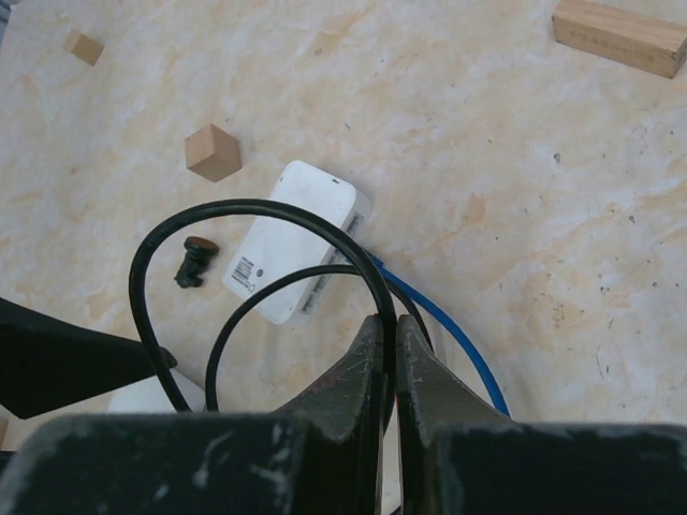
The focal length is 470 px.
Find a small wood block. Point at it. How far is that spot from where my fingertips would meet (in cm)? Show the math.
Where the fingertips would meet: pixel (393, 325), depth: about 14.9 cm
Small wood block: pixel (210, 147), depth: about 35.9 cm
Ahead = object depth - fingertip depth = 35.9 - 14.9 = 21.0 cm
Right of the fingertips: about -14.7 cm
Down from the fingertips: about -10.8 cm
Straight-line distance = sqrt(ahead^2 + right^2 + down^2) = sqrt(21.0^2 + (-14.7)^2 + (-10.8)^2) = 27.8 cm
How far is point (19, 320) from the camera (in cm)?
19.4
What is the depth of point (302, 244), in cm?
30.7
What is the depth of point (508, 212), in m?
0.278
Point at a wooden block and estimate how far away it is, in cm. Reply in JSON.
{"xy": [85, 47], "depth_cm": 51.6}
